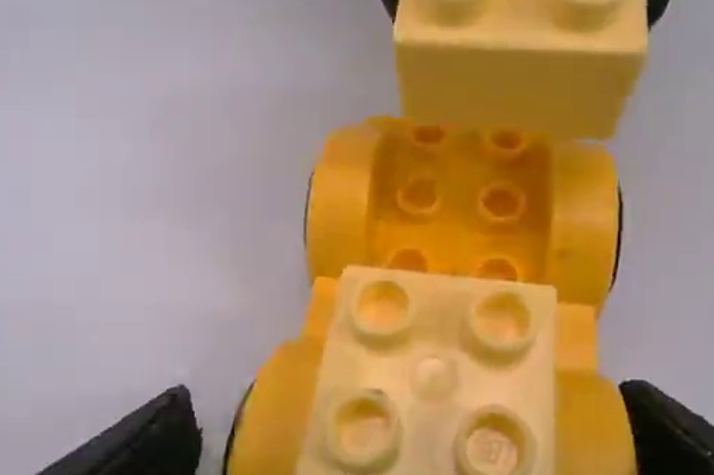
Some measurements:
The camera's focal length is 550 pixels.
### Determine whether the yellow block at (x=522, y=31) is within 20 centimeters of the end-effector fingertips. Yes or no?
Yes

